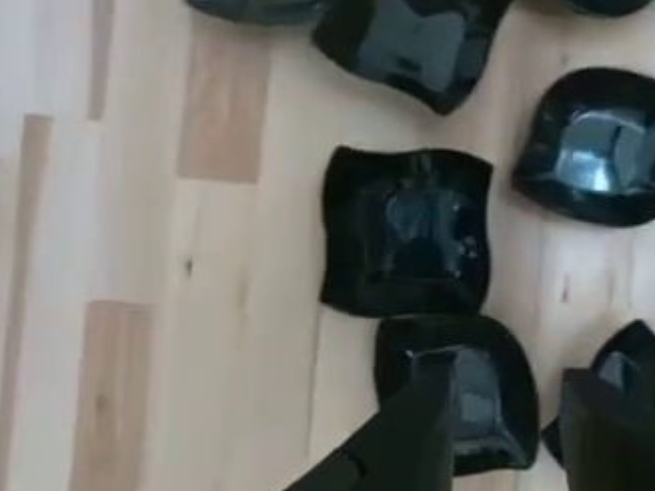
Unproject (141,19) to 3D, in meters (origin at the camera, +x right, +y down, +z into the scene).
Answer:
(-0.100, -0.125, 0.391)

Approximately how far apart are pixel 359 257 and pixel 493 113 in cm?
11.3

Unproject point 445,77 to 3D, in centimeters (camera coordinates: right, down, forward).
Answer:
(6.4, -8.9, 34.7)

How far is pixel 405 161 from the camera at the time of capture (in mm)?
345

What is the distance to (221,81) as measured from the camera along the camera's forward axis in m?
0.385

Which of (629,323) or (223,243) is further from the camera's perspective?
(223,243)

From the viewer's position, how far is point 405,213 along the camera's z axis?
346mm

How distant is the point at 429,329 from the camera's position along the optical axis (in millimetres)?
351

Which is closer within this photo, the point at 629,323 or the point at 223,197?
the point at 629,323

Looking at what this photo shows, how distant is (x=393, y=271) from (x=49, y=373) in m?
0.206

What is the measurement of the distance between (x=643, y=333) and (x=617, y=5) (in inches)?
7.13

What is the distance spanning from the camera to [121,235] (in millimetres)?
392

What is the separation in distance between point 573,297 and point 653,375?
2.45 inches

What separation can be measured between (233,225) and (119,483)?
0.163m

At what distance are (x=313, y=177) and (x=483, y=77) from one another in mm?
112

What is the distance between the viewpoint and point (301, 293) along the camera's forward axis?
1.240ft

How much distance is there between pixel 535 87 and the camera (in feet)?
1.192

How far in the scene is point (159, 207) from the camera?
38.9 cm

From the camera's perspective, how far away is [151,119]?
1.280ft

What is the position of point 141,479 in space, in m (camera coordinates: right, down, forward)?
(-0.105, 0.135, 0.391)

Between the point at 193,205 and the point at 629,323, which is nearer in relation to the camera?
the point at 629,323
